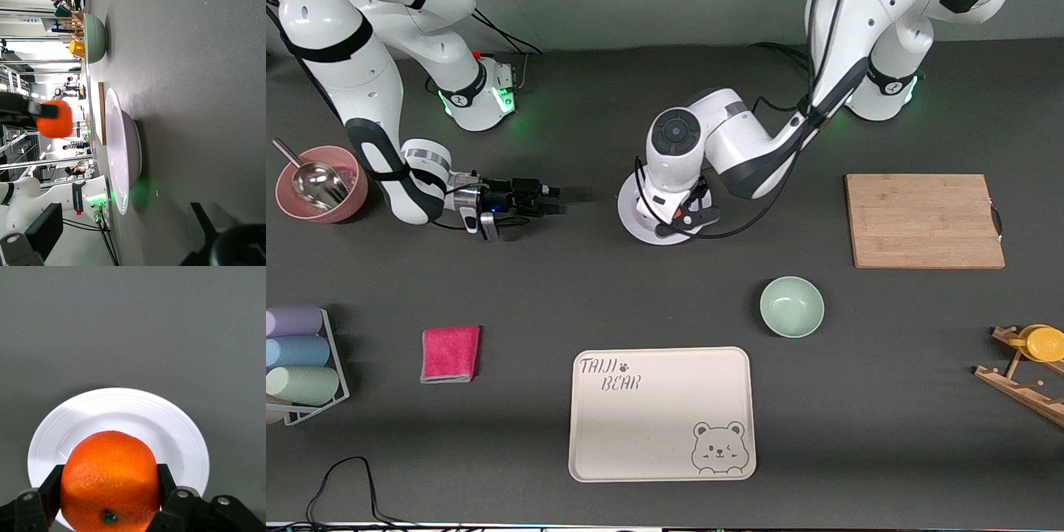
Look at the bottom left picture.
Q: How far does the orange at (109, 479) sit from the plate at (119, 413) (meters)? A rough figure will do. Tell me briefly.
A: Estimated: 0.13 meters.
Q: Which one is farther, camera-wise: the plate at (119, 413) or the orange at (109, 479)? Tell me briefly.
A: The more distant is the plate.
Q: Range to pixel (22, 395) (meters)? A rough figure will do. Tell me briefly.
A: 0.26 meters from the camera.
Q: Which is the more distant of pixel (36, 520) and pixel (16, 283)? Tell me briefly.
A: Pixel (16, 283), by depth.
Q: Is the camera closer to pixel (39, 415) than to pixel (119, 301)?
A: nope
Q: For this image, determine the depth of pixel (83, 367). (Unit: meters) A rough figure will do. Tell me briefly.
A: Approximately 0.25 meters.
